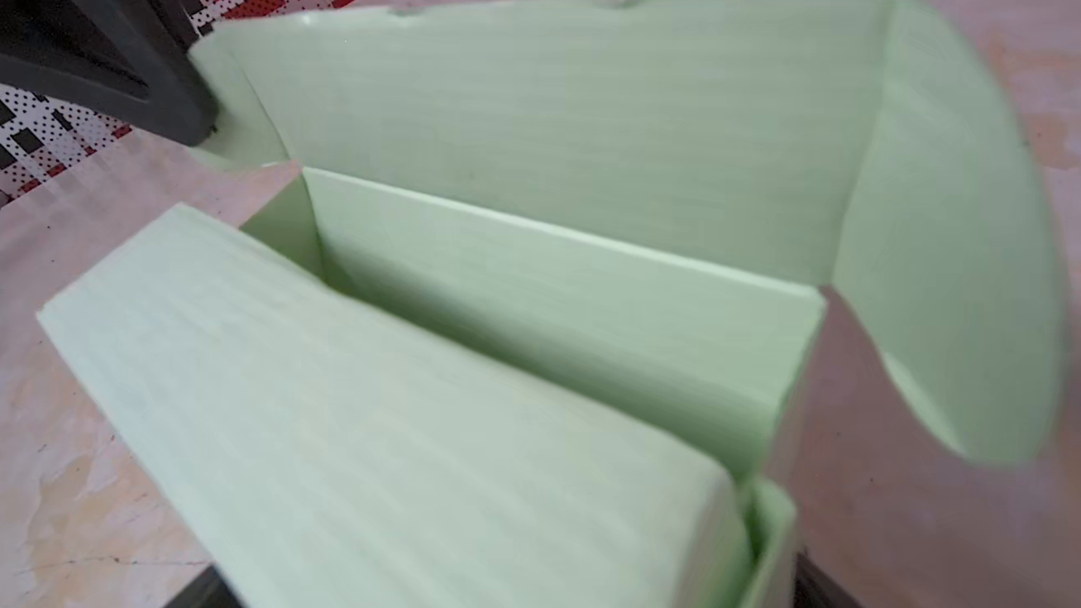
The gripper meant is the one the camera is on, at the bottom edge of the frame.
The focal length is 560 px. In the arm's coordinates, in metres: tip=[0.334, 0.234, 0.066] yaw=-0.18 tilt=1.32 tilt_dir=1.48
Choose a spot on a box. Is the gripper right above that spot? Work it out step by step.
Box: pixel (422, 485)
Spot straight below the gripper: (490, 598)
Gap right in the picture ≈ 0.005 m, ignoring height (the point only appears left of the landing spot because of the viewpoint)
Gap up in the picture ≈ -0.003 m
Picture right, in the arm's axes = (cos(yaw), sin(yaw)) = (cos(-0.18), sin(-0.18)) = (0.984, -0.179)
Picture up, in the arm's axes = (-sin(yaw), cos(yaw)) = (0.179, 0.984)
Move = gap right × picture right + gap up × picture up = 0.005 × (0.984, -0.179) + (-0.003) × (0.179, 0.984) = (0.004, -0.004) m
New position = tip + move = (0.334, 0.234) + (0.004, -0.004) = (0.338, 0.230) m
Length of the move = √(0.004² + (-0.004)²) = 0.006 m
Lined up (within 0.02 m)? 0.006 < 0.02, so yes
